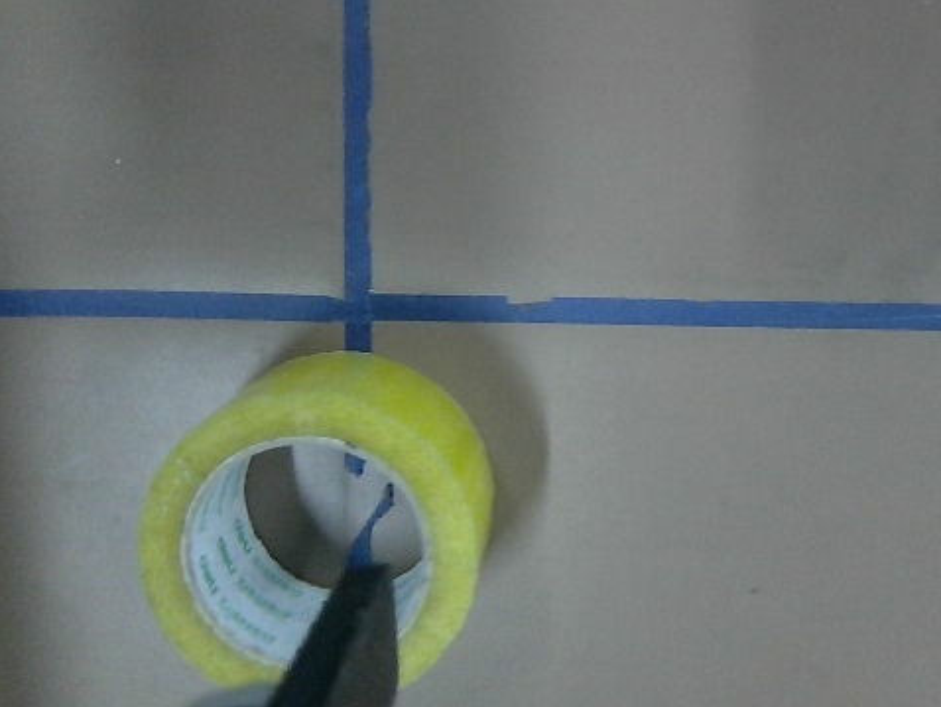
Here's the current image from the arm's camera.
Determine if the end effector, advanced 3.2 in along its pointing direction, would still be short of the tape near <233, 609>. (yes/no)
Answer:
Yes.
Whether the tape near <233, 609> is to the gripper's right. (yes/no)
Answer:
No.
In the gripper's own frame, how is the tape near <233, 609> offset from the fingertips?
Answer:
Left: 5.5 in, down: 3.2 in, forward: 5.7 in.
